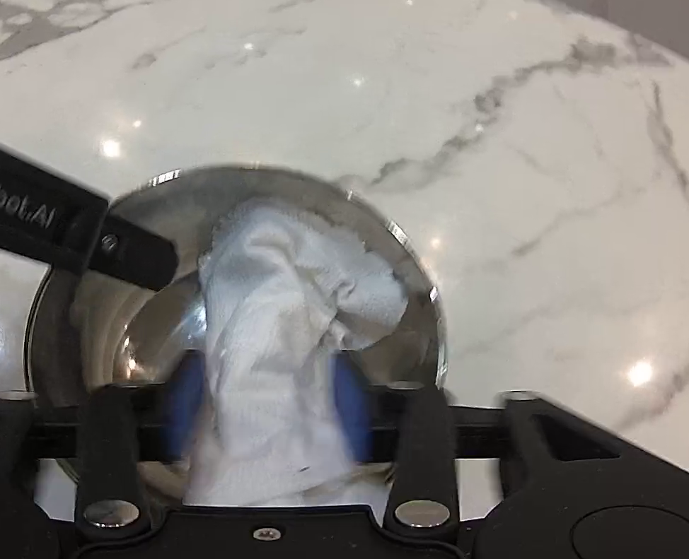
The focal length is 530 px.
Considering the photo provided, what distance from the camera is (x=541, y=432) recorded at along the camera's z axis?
0.082 m

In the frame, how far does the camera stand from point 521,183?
11.38 inches

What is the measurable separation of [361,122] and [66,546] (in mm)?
282

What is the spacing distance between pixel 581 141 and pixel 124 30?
1.090ft

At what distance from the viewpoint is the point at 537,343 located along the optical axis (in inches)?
9.30

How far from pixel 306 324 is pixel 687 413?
21.4cm

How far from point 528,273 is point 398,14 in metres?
0.237

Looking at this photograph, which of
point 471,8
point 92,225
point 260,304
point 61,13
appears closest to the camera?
point 92,225

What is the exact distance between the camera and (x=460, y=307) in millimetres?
242

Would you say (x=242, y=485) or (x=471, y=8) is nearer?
(x=242, y=485)

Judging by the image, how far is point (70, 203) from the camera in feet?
0.341

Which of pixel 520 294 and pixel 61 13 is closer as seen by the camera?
pixel 520 294

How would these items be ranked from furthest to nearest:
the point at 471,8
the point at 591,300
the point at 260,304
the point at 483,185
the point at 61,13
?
the point at 471,8 > the point at 61,13 > the point at 483,185 > the point at 591,300 > the point at 260,304

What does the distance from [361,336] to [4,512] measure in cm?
10.8

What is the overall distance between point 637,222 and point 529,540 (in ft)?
0.937

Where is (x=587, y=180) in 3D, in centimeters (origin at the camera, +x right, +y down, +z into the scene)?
(15.1, -5.7, 29.8)

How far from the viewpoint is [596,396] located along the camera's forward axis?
225 mm

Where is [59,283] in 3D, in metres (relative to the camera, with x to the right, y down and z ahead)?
(-0.076, 0.002, 0.128)

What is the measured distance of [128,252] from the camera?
0.436 ft

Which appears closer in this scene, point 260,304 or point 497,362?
point 260,304

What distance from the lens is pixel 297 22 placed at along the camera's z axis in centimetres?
35.3

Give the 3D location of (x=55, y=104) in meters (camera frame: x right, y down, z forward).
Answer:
(-0.182, -0.111, 0.287)

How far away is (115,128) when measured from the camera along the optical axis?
0.279 meters
